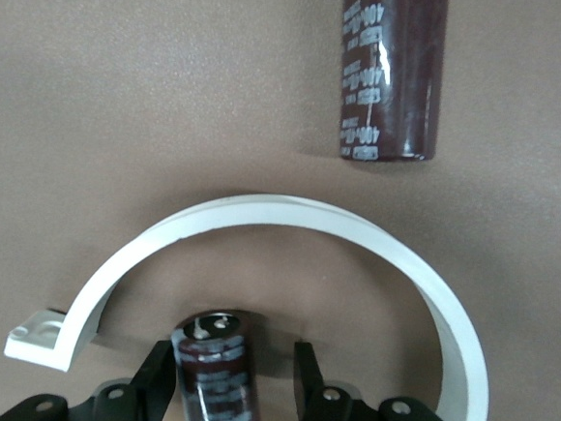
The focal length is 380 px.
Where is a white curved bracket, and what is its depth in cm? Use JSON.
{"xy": [273, 208], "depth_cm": 12.0}
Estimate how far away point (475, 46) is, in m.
0.128
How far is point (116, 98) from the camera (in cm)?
13.8
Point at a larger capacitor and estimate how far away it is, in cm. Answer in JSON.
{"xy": [389, 79], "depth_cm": 10.7}
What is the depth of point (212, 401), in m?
0.131
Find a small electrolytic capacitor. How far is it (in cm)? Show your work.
Position in the image: (217, 381)
Edge pixels: (180, 389), (254, 376)
Span in pixels = sqrt((254 - 180)^2 + (389 - 376)^2) = 75 px
Physical span ≈ 2.8 cm
Distance = focal length * physical span / span in pixels = 380 * 2.8 / 75 = 14.2 cm
